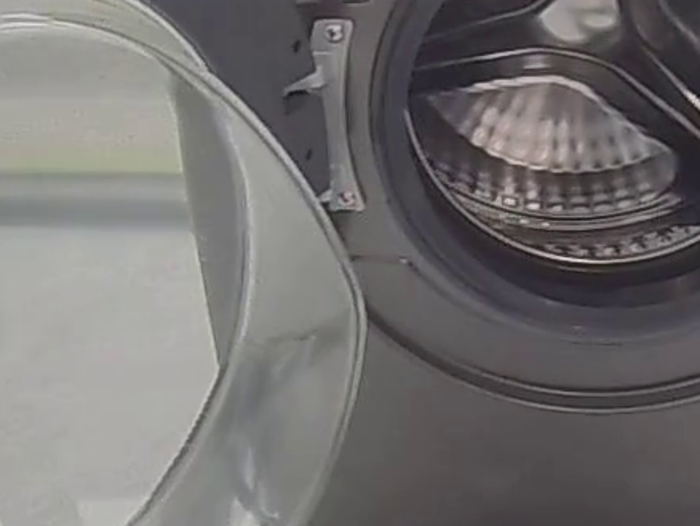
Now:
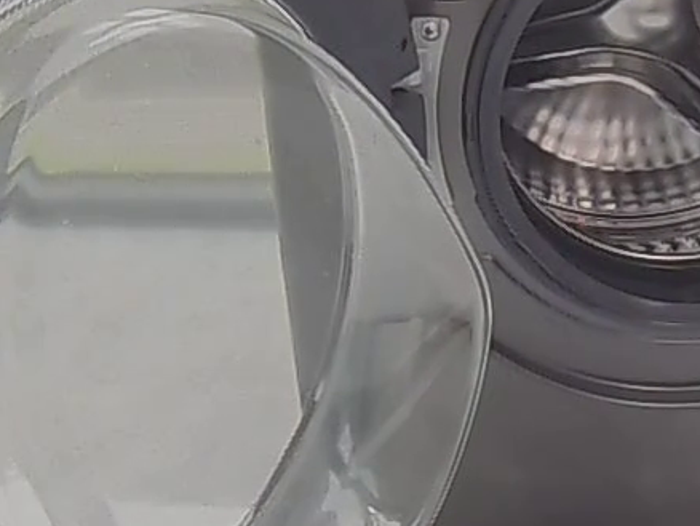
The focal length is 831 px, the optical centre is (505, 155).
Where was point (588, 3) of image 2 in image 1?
[526, 3]
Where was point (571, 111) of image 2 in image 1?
[516, 112]
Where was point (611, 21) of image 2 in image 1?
[550, 21]
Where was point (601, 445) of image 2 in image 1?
[528, 450]
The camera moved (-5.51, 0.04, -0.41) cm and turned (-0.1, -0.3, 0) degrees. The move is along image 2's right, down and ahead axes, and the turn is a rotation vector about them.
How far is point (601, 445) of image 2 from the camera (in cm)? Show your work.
In image 1: (528, 450)
Lens distortion: too large to triangulate
Depth ≈ 63.9 cm
